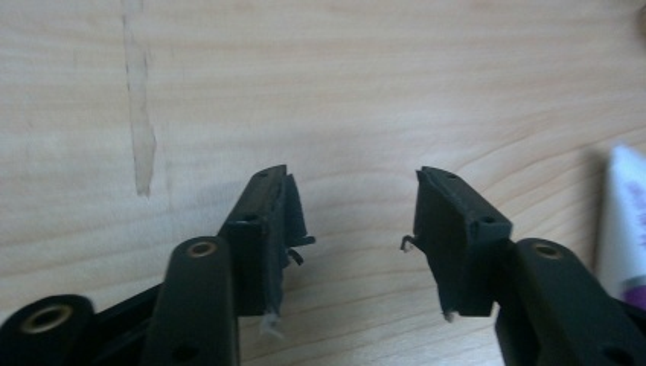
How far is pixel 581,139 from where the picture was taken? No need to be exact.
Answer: Roughly 0.17 metres from the viewpoint.
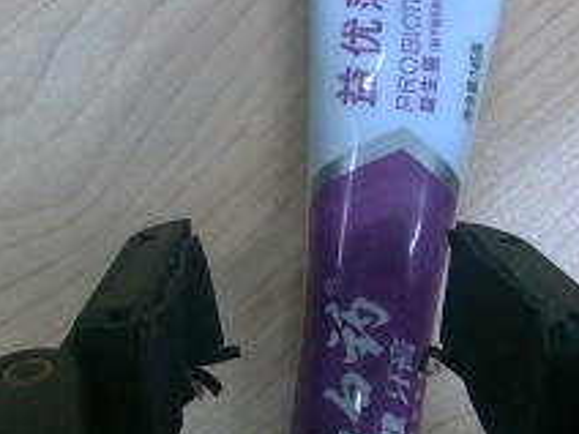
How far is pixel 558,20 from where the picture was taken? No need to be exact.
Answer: Roughly 0.14 metres from the viewpoint.
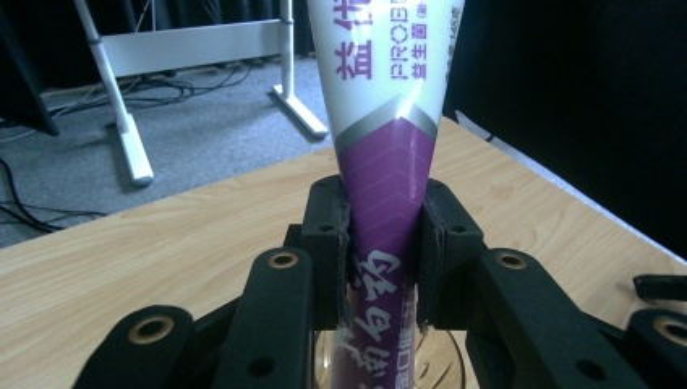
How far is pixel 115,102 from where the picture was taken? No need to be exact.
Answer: Roughly 1.36 metres from the viewpoint.
